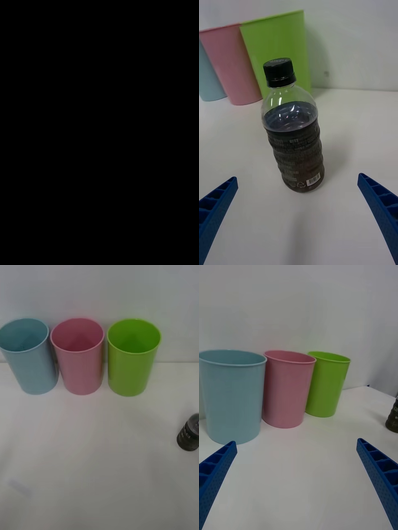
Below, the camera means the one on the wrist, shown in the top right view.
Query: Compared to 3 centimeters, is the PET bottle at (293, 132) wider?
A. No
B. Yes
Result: B
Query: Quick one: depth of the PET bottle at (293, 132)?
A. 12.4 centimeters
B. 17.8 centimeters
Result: B
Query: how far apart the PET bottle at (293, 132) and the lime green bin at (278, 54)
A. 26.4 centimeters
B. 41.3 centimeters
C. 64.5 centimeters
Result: A
